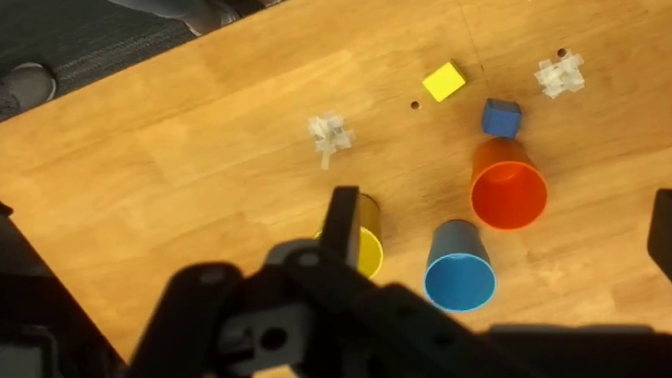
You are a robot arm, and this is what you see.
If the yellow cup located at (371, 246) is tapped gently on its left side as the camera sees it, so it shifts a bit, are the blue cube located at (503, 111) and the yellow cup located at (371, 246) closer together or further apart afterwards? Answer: closer together
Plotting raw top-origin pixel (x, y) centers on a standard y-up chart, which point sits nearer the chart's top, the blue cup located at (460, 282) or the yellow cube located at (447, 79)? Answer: the blue cup
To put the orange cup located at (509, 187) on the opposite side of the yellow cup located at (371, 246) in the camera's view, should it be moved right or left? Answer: left
